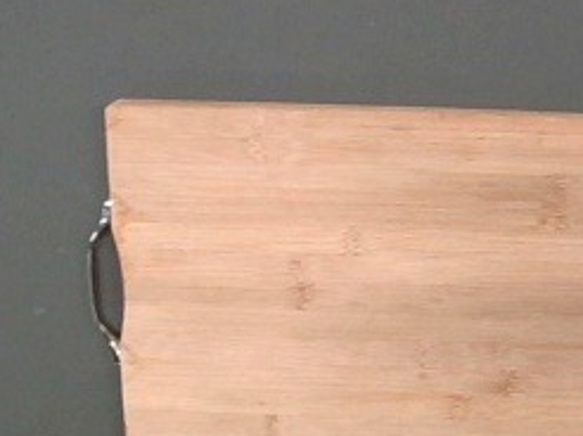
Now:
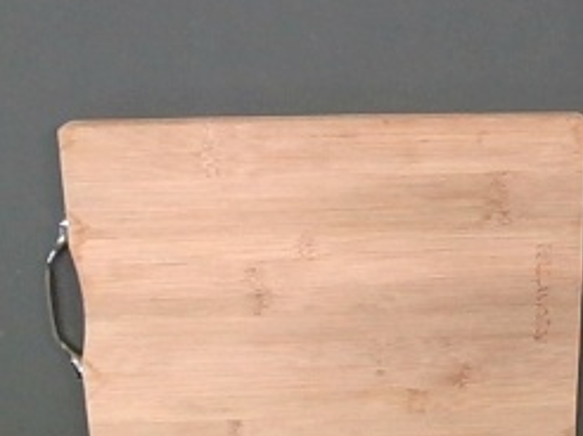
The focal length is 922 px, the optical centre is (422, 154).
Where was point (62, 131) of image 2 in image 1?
[110, 109]
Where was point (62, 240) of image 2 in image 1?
[105, 221]
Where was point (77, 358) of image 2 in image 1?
[115, 341]
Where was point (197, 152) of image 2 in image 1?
[246, 138]
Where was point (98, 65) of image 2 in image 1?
[149, 43]
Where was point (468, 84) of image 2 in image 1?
[530, 80]
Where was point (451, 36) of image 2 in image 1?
[515, 29]
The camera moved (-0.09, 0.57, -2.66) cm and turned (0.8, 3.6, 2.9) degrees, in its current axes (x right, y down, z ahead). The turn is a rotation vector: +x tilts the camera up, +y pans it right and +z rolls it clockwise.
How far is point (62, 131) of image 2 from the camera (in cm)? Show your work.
In image 1: (110, 109)
Lens distortion: small
With the camera's turn undone = (110, 109) rotated by (-0.8, -3.6, -2.9) degrees = (43, 139)
Shift in x = 43 - 62 = -19 px
Pixels from centre = 43 - 422 = -379 px
Depth = (focal length * move right - pixels from centre * move ahead) / shift = (922 * (-0.09) - (-379) * (-2.66)) / (-19) = (-82.98 - 1008.14) / (-19) = -1091.12 / (-19) = 57.4 cm
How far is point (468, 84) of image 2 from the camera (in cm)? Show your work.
In image 1: (530, 80)
Lens distortion: small
With the camera's turn undone = (530, 80) rotated by (-0.8, -3.6, -2.9) degrees = (468, 89)
Shift in y = 89 - 84 = 5 px, too small to triangulate
Depth by eye: about 58.9 cm
